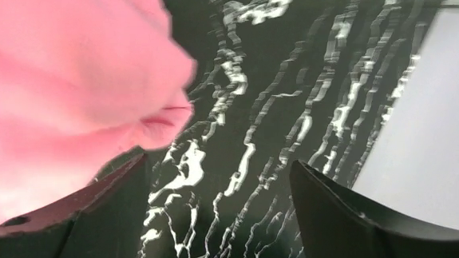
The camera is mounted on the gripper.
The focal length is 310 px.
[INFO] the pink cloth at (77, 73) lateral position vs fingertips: 7 cm to the left.
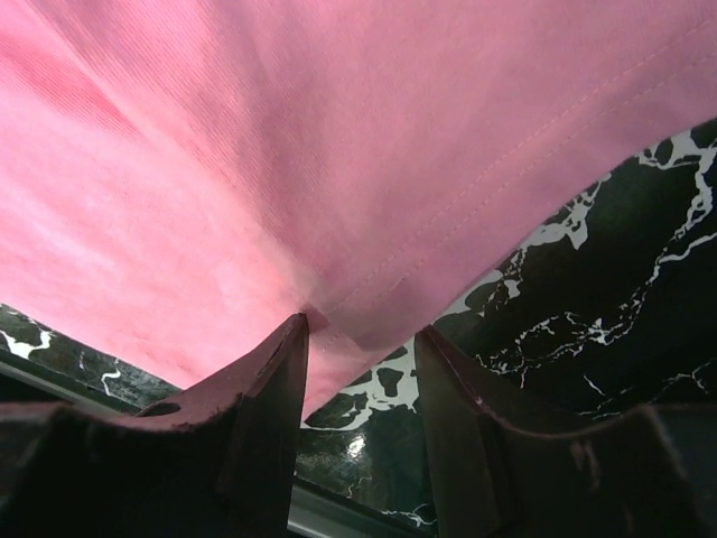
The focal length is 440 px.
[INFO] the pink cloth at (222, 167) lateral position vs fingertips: 3 cm to the left.
